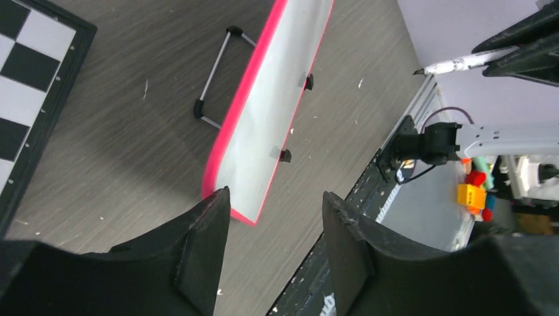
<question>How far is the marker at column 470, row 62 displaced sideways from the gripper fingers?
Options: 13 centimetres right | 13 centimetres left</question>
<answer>13 centimetres right</answer>
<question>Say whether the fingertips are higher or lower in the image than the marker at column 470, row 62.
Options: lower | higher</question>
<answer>lower</answer>
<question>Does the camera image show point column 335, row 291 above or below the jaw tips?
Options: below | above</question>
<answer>below</answer>
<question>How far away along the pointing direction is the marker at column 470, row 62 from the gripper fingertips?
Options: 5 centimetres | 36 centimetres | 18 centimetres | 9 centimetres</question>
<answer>9 centimetres</answer>
